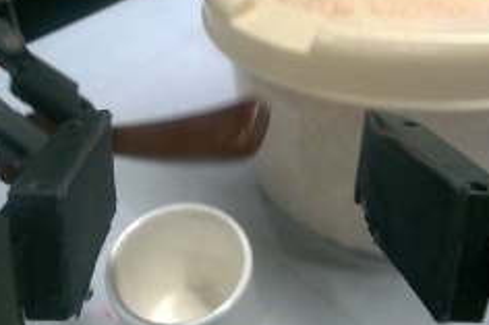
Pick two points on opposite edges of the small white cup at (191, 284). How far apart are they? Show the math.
Real size ≈ 6.1 cm
Endpoints: (108, 284), (251, 284)
Size in the image = 251 - 108 = 143 px
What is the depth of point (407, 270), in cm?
8.6
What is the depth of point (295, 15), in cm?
17.8
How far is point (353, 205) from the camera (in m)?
0.21
